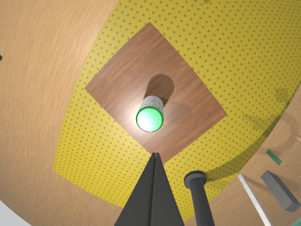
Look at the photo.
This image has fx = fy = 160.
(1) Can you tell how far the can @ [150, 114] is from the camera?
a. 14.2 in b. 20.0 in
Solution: a
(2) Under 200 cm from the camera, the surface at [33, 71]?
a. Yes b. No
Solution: a
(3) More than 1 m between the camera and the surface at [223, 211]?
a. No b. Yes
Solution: b
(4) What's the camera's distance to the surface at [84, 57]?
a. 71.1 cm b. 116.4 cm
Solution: b
